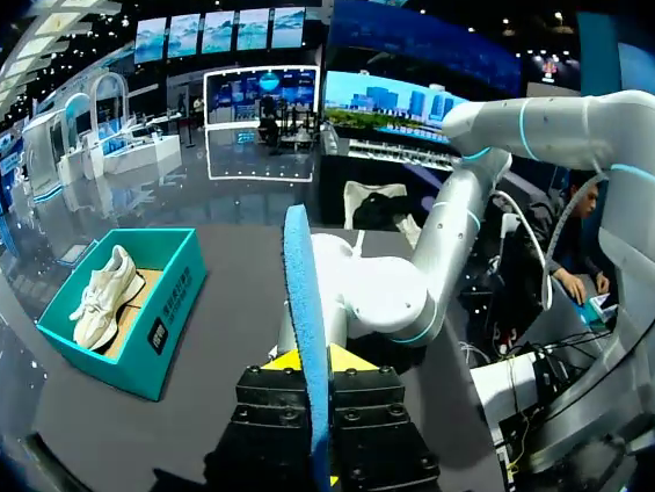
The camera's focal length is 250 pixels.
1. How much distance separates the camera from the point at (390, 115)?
Measured from the camera, the point at (390, 115) is 194.2 cm away.
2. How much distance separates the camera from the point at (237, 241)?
Measured from the camera, the point at (237, 241) is 73.7 cm away.
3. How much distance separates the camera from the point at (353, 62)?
Measured from the camera, the point at (353, 62) is 177.6 cm away.
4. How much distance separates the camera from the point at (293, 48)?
Measured from the camera, the point at (293, 48) is 416.1 cm away.
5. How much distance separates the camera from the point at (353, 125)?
Measured from the camera, the point at (353, 125) is 202.6 cm away.
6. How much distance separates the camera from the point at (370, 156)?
Measured from the camera, the point at (370, 156) is 214.8 cm away.
